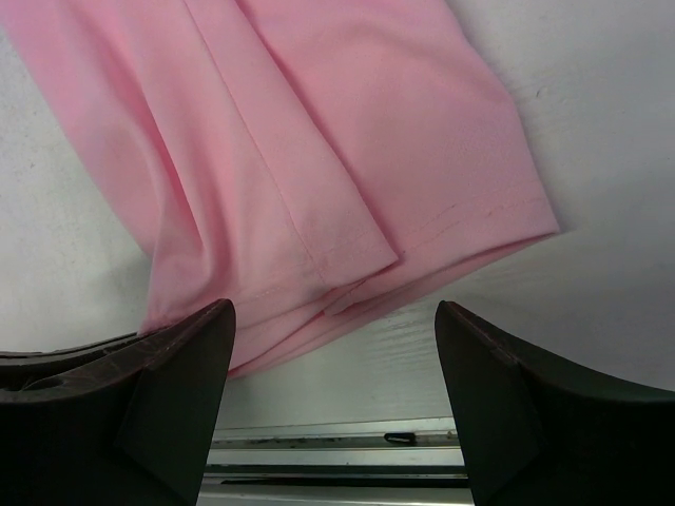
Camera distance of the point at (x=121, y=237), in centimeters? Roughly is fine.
approx. 25 cm
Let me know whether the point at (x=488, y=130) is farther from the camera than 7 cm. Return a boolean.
true
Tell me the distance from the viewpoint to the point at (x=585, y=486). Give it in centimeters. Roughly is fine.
approx. 6 cm
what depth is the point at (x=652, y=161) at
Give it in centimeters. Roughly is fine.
approx. 14 cm
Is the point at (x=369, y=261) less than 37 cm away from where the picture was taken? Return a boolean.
true
